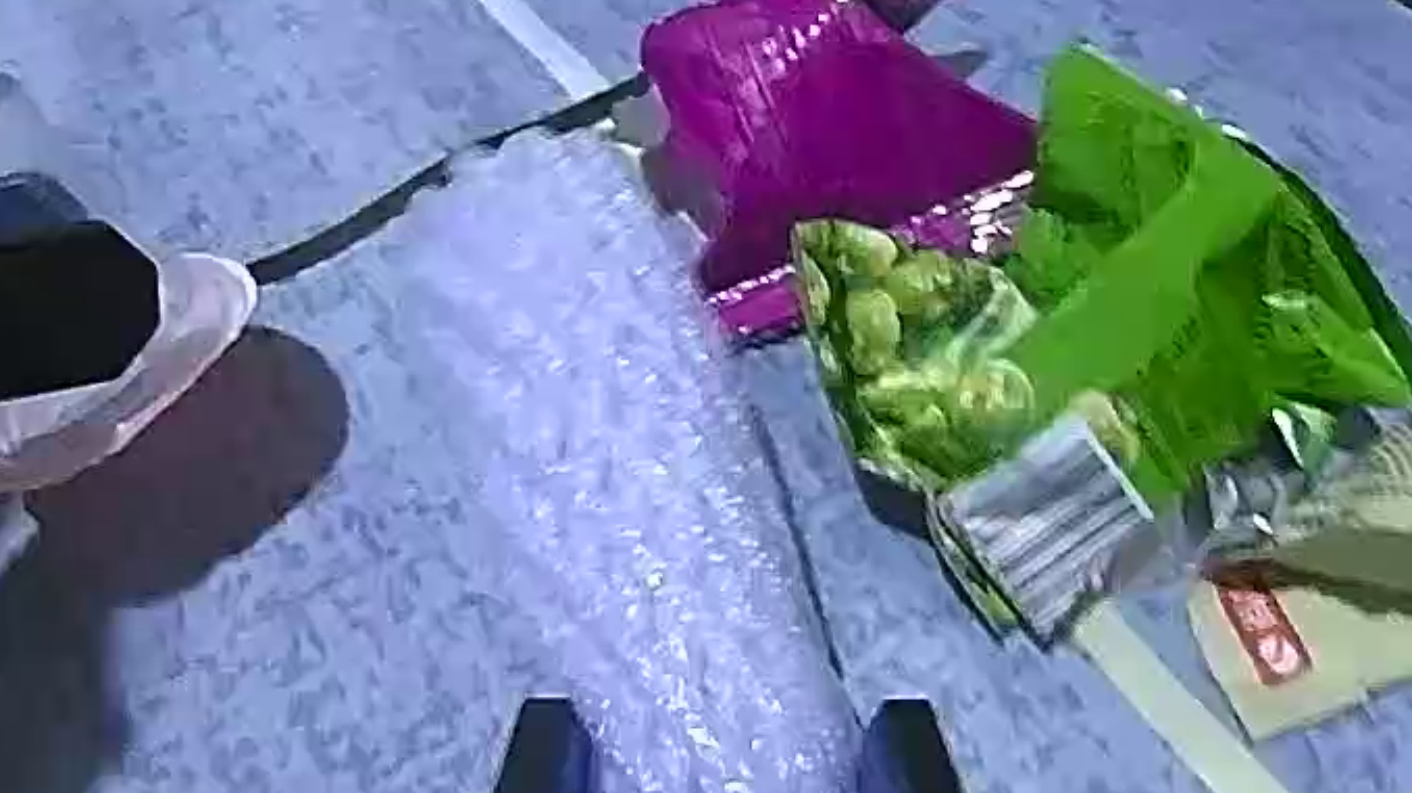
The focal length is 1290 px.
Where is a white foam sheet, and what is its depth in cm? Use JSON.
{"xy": [661, 485], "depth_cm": 12.6}
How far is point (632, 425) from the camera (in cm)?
13.0
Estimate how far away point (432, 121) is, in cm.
21.6
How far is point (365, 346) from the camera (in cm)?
18.6
